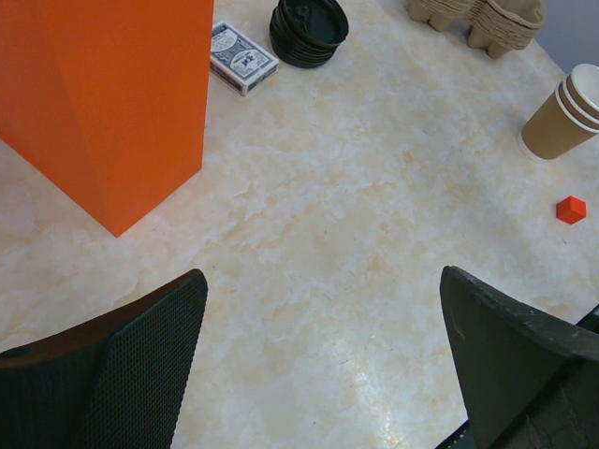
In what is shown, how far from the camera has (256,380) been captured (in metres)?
0.354

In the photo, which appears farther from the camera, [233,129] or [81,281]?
[233,129]

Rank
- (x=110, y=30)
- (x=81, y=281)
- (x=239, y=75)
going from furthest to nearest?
(x=239, y=75) → (x=81, y=281) → (x=110, y=30)

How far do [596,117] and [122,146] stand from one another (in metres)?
0.526

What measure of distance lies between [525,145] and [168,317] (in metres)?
0.609

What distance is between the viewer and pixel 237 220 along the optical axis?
16.37 inches

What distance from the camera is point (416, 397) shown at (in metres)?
0.380

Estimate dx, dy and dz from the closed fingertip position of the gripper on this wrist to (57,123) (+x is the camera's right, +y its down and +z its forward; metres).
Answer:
(-0.159, -0.082, 0.110)

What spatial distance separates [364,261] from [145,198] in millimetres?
225

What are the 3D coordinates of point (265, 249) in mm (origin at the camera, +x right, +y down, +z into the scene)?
(-34, 25, 409)

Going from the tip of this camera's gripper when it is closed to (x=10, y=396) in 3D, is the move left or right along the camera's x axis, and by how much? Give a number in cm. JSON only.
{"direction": "left", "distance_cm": 4.9}

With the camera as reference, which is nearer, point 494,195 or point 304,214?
point 304,214

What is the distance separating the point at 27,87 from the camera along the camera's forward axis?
0.247 m

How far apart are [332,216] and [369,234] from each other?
0.149 ft

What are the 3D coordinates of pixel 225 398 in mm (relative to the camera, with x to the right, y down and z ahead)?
(-62, 146, 342)

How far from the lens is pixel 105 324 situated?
0.096 m

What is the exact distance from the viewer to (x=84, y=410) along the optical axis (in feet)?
0.247

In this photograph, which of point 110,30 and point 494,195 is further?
point 494,195

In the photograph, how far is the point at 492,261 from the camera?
0.473 m

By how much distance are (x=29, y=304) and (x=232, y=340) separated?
0.166m

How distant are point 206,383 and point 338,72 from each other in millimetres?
418

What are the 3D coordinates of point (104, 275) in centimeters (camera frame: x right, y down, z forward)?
(-17.0, 4.5, 36.1)

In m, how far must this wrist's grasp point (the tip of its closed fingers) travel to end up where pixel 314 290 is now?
0.257

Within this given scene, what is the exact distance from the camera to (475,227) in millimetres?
488

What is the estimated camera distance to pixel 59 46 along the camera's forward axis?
19.2 centimetres

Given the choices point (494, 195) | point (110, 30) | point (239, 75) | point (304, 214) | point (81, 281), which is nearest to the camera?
point (110, 30)

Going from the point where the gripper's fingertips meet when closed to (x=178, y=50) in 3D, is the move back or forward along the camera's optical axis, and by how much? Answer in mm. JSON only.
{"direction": "forward", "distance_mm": 116}
